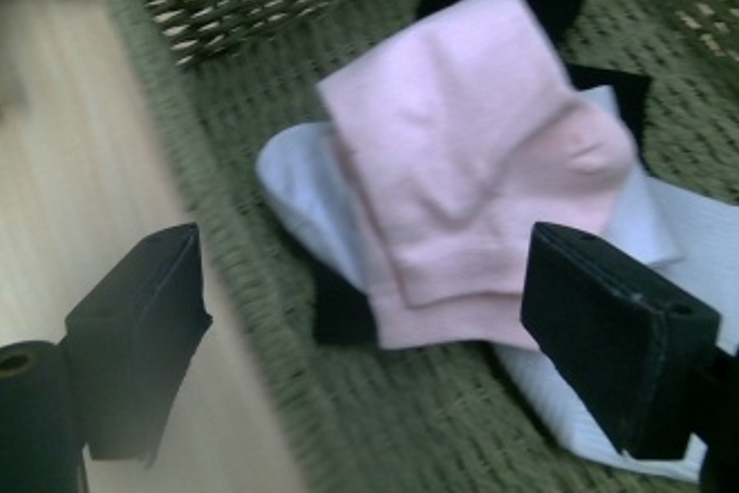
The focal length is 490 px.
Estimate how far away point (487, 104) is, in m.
0.167
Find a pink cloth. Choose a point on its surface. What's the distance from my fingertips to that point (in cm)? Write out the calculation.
Where the fingertips would meet: at (357, 252), depth ≈ 11.2 cm
Pink cloth: at (482, 153), depth ≈ 17.1 cm
Ahead = object depth - fingertip depth = 17.1 - 11.2 = 5.9 cm
Right of the fingertips ≈ 4.9 cm
Down from the fingertips ≈ -3.1 cm
Distance = √(ahead² + right² + down²) = √(5.9² + 4.9² + (-3.1)²) = 8.3 cm
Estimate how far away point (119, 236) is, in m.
0.248
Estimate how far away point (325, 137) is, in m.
0.205
